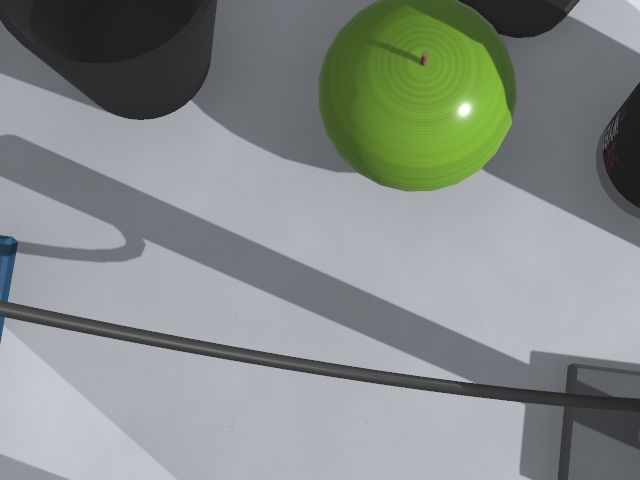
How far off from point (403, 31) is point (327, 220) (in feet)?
0.330

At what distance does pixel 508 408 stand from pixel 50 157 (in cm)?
23.0

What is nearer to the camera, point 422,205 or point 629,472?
point 629,472

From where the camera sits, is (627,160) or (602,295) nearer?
(627,160)

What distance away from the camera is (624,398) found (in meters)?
0.415

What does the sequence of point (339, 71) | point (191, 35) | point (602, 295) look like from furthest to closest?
point (602, 295), point (339, 71), point (191, 35)

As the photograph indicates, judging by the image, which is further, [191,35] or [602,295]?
[602,295]

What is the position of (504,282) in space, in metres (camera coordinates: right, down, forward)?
(0.081, 0.019, 0.563)

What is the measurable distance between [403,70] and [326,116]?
42mm

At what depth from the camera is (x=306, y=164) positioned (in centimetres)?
57.4

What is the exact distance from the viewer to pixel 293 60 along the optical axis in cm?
58.3

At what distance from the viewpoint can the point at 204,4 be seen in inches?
18.68

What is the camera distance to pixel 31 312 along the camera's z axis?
14.74 inches

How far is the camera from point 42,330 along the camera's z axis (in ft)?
1.837

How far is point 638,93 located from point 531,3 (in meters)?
0.097

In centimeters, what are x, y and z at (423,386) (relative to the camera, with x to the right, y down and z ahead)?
(3.5, 4.9, 43.1)

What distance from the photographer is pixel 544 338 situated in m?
0.558

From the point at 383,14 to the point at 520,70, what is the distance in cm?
9.4

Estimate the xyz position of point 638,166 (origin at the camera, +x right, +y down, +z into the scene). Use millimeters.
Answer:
(128, -30, 516)

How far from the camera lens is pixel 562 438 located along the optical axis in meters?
0.545

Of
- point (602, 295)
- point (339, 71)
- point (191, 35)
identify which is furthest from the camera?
point (602, 295)

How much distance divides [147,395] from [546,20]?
24.2 centimetres

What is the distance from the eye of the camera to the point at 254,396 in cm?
55.4
